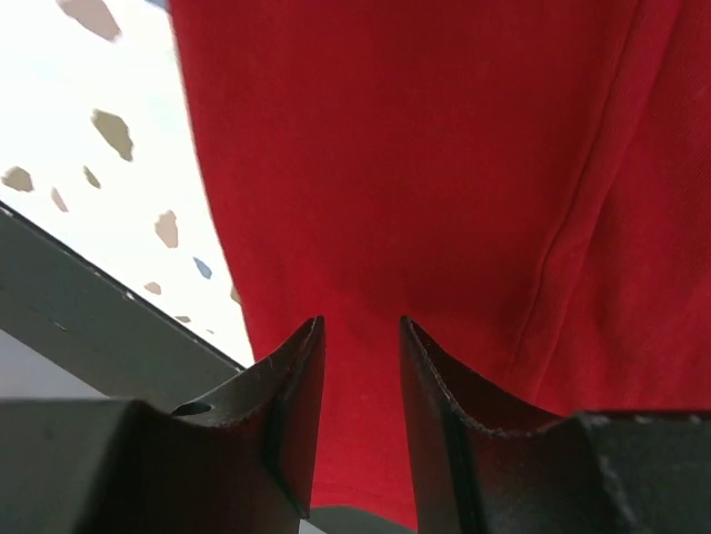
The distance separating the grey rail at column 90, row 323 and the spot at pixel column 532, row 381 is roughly 0.23 metres.
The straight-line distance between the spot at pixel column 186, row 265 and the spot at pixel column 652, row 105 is 0.17 metres.
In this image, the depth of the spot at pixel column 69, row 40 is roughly 0.14 metres.
